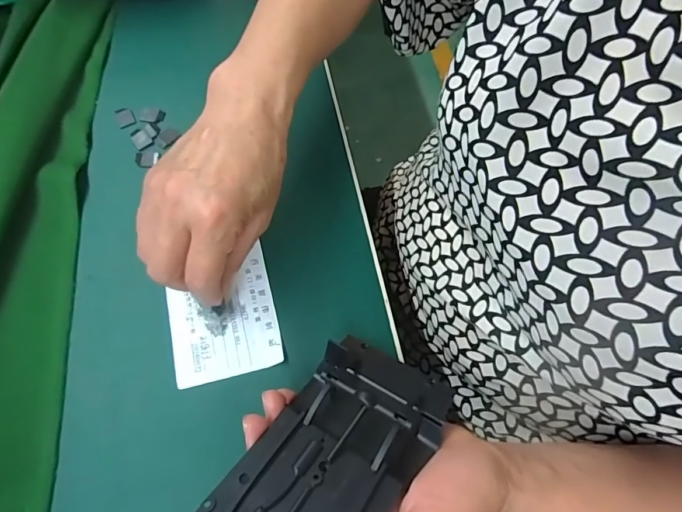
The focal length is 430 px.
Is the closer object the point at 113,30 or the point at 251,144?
the point at 251,144

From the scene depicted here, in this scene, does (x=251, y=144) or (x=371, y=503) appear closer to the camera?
(x=371, y=503)

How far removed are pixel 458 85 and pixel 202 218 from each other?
153 millimetres

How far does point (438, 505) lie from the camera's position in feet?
0.619

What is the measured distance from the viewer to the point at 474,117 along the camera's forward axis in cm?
21.7

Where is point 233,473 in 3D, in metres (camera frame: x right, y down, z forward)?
(-0.050, 0.101, 0.197)

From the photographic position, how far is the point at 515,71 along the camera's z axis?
199 mm

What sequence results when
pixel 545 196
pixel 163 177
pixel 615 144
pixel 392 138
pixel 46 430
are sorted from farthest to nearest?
1. pixel 392 138
2. pixel 46 430
3. pixel 163 177
4. pixel 545 196
5. pixel 615 144

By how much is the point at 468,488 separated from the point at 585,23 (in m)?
0.203

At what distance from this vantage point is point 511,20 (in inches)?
8.27

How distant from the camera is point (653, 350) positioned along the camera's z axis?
0.567ft

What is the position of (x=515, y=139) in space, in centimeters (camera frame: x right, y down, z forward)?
(8.2, -5.5, 20.7)

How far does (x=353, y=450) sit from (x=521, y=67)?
19.6cm

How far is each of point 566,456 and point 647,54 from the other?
0.203 m

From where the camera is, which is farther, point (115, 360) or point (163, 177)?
point (115, 360)

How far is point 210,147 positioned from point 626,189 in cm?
19.5

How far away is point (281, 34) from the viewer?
0.820 ft

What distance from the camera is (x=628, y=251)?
0.600 ft

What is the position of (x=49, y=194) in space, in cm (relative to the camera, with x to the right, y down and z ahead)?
(-21.7, -4.6, 30.2)

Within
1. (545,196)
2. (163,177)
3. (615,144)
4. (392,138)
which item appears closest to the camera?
(615,144)

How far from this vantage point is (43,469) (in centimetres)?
24.4

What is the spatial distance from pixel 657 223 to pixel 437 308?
0.536ft

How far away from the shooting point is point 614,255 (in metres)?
0.186
